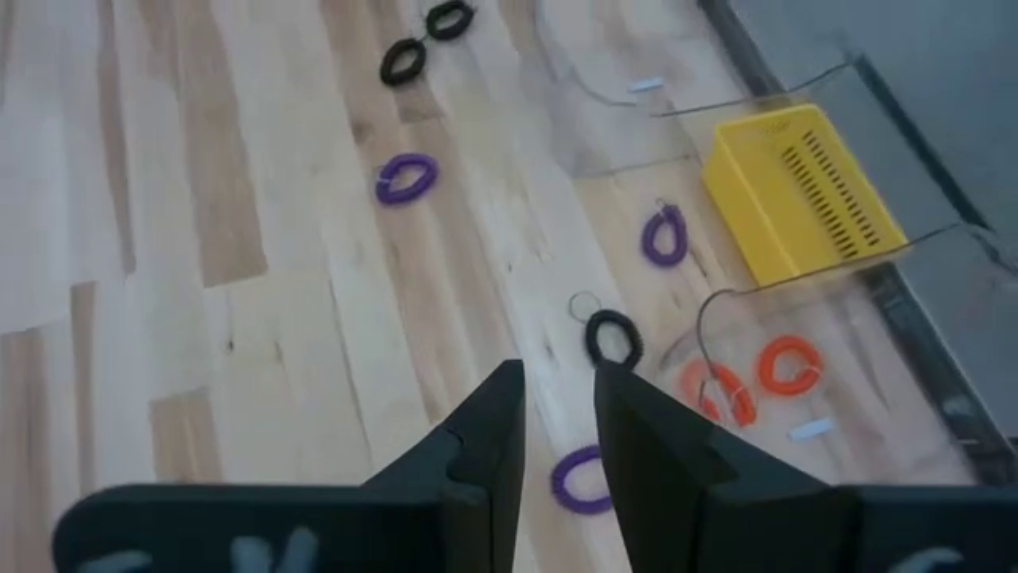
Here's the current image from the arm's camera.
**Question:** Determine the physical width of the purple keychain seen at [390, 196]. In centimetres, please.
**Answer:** Roughly 4.7 centimeters

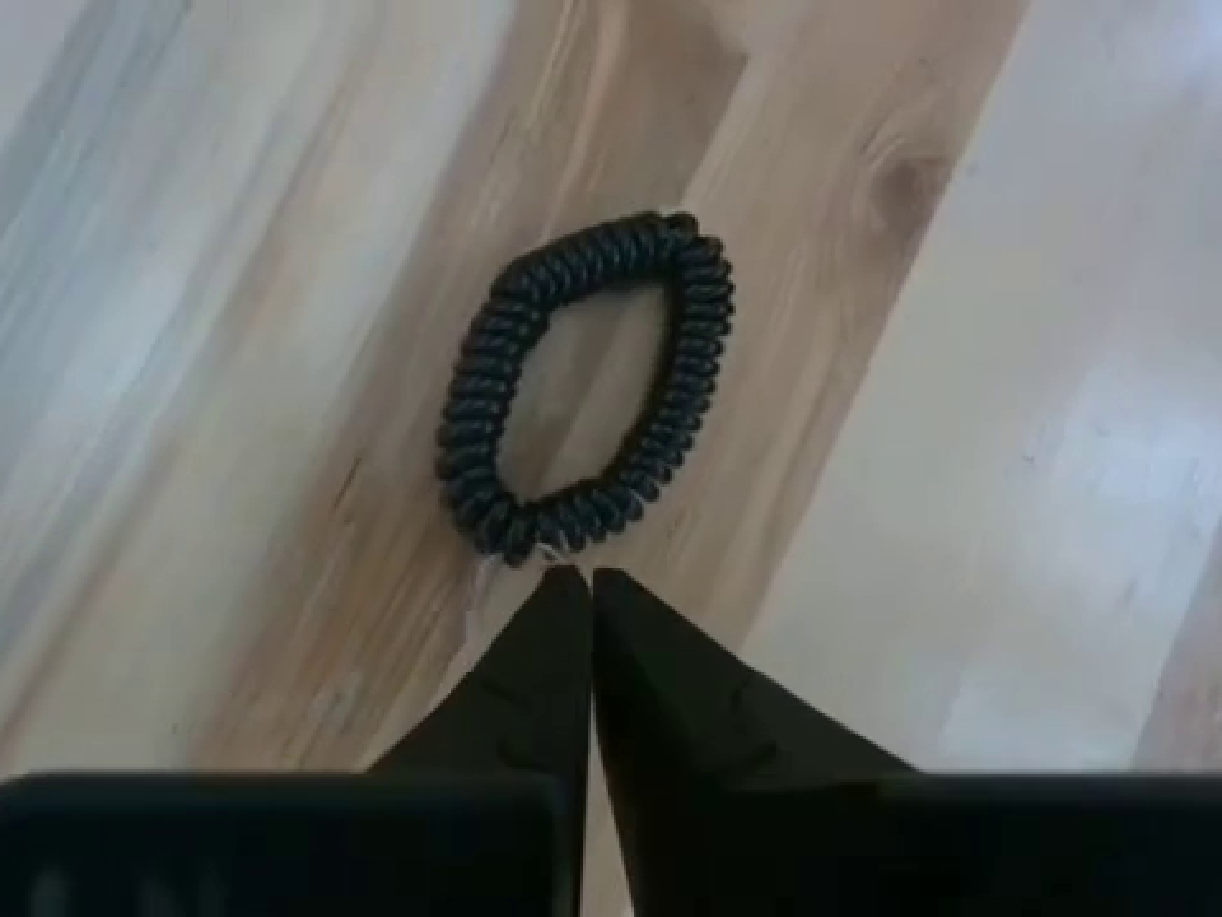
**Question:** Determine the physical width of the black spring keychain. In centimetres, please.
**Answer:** Roughly 4.1 centimeters

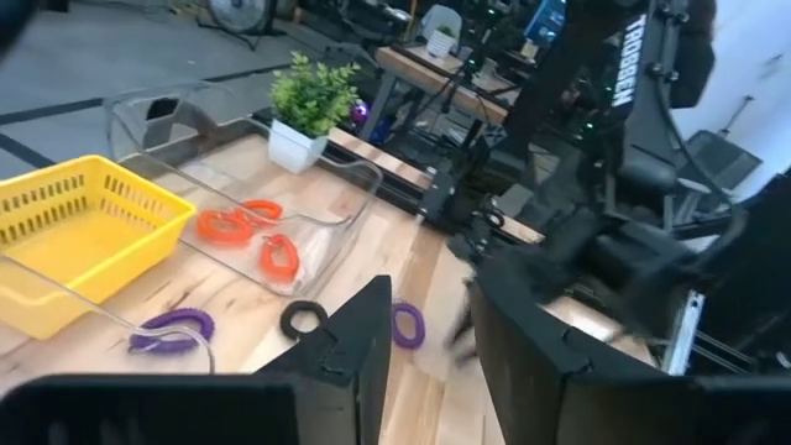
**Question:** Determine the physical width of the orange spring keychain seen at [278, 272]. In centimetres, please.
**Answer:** Roughly 4.1 centimeters

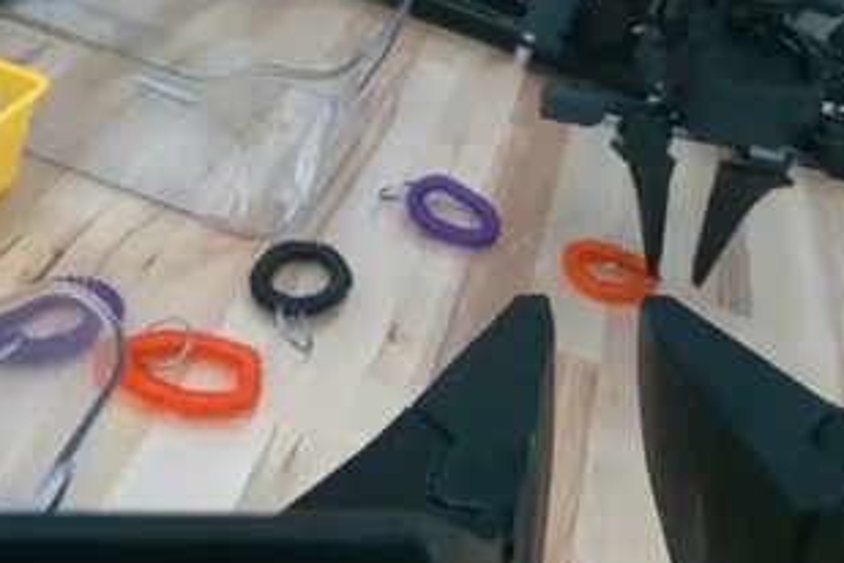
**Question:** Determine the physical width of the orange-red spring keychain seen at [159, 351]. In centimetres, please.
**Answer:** Roughly 5.6 centimeters

